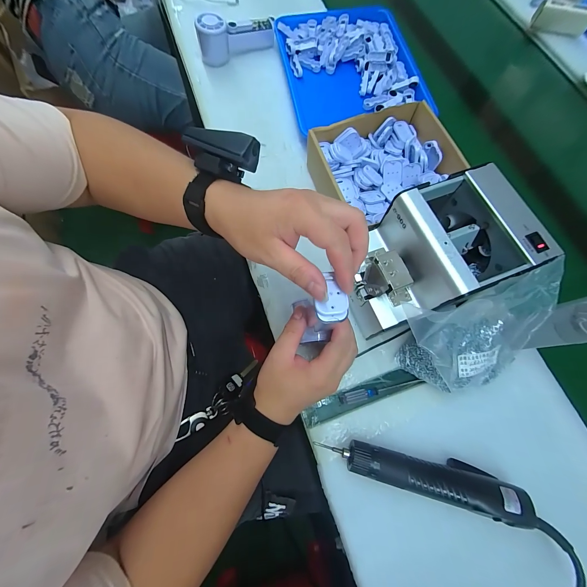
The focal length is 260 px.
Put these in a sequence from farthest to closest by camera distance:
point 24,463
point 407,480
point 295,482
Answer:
point 295,482 → point 407,480 → point 24,463

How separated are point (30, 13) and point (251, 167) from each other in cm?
86.0

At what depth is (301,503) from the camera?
1.263 feet

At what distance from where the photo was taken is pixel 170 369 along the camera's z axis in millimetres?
315

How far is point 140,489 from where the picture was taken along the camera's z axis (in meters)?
0.318

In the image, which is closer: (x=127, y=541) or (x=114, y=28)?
(x=127, y=541)

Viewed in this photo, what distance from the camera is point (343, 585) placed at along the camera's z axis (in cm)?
83.1

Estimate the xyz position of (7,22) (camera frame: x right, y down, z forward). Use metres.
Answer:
(-1.212, -1.149, 1.092)

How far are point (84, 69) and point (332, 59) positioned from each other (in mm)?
649

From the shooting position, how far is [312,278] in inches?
8.27

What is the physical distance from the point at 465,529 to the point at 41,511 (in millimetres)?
394

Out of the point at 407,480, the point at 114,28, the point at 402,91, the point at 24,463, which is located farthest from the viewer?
the point at 114,28

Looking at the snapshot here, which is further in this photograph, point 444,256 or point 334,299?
point 444,256

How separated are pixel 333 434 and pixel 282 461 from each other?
0.119 m

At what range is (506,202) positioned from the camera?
0.273m

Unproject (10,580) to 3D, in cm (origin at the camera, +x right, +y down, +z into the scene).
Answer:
(-17.0, 17.3, 15.5)

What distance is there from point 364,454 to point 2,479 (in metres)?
0.309

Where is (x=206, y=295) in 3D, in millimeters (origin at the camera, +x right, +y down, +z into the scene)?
(-157, 4, 464)

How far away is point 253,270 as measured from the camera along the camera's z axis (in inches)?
15.60

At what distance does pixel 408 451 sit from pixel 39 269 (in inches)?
16.56

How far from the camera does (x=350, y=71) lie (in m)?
0.526

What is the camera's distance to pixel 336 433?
328 millimetres

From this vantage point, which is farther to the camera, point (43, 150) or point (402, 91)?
point (402, 91)
